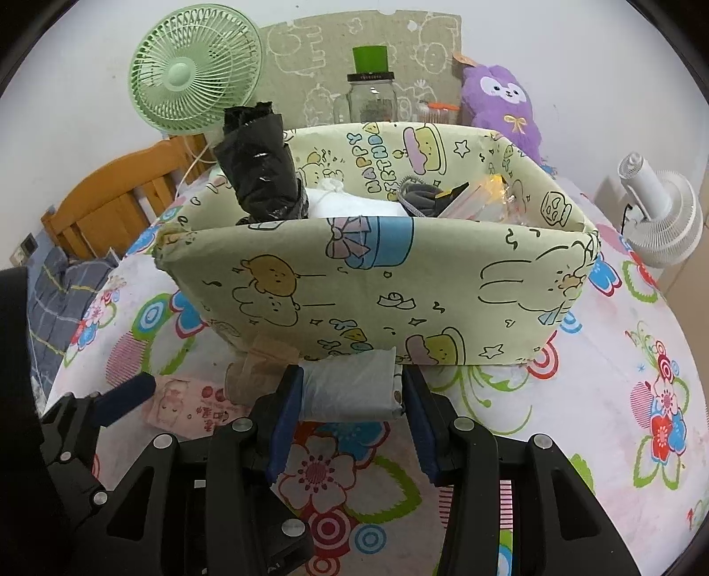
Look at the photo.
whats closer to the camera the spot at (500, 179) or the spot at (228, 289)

spot at (228, 289)

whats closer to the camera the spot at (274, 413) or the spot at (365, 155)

spot at (274, 413)

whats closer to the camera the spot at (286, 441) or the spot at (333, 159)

spot at (286, 441)

